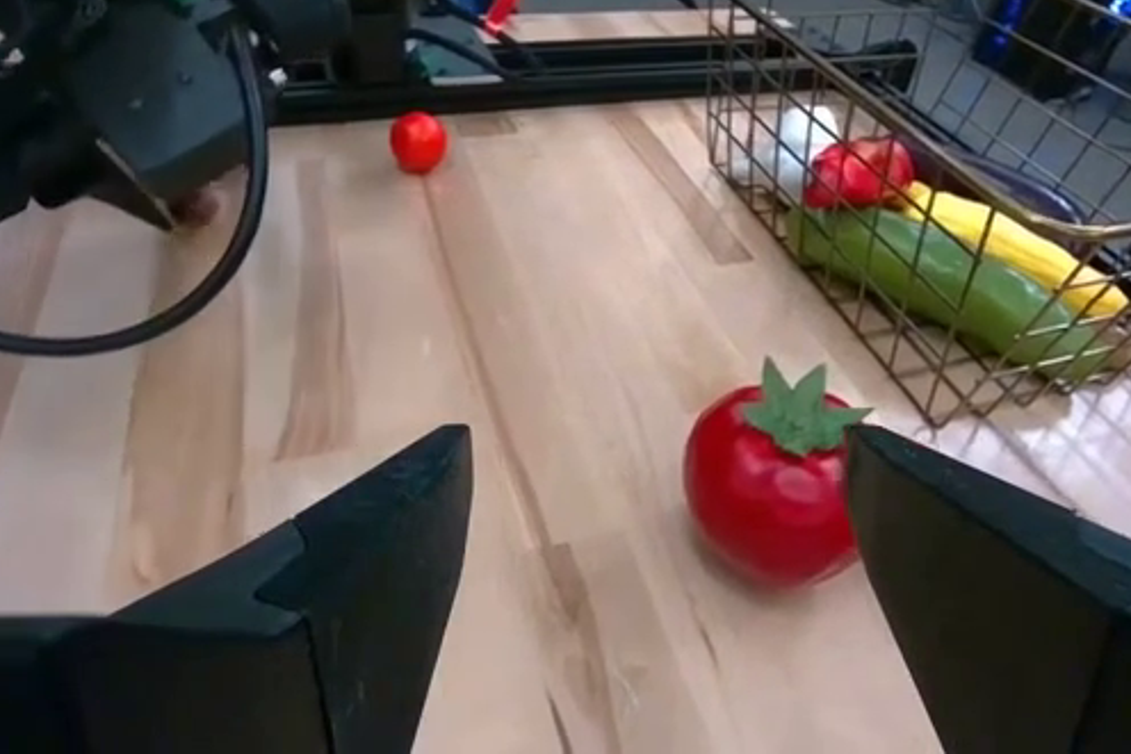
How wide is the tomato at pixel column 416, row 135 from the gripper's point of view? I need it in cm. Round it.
Probably around 3 cm.
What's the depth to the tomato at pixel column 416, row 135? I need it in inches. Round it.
17 in.
